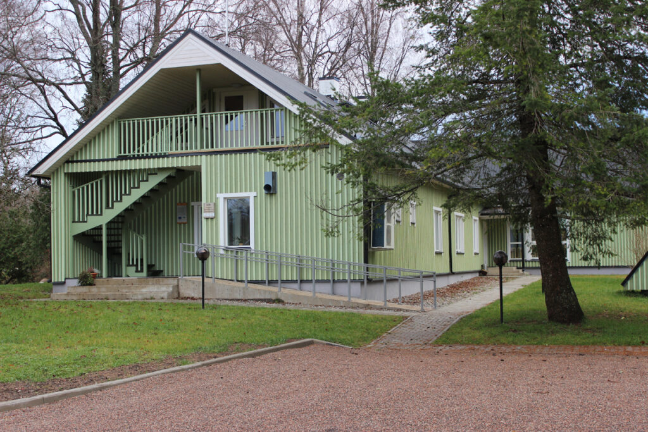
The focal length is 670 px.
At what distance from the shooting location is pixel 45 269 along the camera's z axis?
30781 mm

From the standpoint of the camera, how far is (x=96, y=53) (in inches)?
1106

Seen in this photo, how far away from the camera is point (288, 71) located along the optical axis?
3416 centimetres

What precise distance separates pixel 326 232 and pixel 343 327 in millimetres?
1832

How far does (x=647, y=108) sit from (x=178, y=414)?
9384 mm

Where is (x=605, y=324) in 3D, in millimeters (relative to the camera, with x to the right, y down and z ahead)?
(5061, 1943, 12023)

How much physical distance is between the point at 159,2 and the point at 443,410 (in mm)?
25908

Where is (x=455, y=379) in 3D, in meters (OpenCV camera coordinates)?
(1.65, 2.04, 8.37)

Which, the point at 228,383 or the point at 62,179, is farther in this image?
the point at 62,179

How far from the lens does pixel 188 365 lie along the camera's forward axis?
8969 millimetres

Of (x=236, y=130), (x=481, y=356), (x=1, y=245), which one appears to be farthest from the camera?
(x=1, y=245)

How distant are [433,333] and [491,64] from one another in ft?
17.4

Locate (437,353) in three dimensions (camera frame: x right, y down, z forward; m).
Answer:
(1.81, 2.19, 10.69)

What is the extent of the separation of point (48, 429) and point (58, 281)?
14119 mm

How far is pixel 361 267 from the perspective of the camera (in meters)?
17.5

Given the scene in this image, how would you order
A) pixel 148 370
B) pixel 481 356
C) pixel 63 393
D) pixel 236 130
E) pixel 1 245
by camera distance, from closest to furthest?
pixel 63 393
pixel 148 370
pixel 481 356
pixel 236 130
pixel 1 245

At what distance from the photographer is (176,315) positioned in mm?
13539

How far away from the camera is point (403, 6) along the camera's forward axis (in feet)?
40.4

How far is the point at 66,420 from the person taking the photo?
639 centimetres

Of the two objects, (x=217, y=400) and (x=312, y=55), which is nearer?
(x=217, y=400)

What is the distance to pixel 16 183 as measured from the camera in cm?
1500

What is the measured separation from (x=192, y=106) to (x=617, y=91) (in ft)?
43.9
